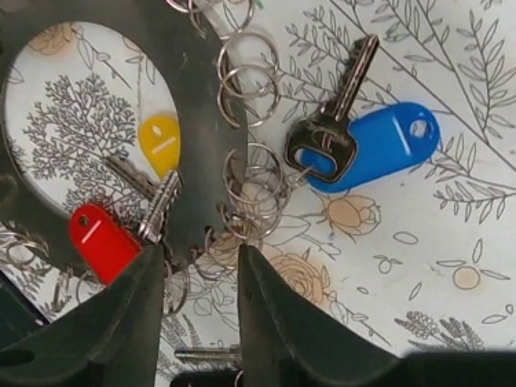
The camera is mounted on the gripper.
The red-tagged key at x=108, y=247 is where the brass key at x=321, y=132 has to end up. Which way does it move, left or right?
left
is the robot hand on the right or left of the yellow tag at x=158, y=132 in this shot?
right
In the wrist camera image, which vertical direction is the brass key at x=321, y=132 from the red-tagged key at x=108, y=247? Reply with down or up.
up
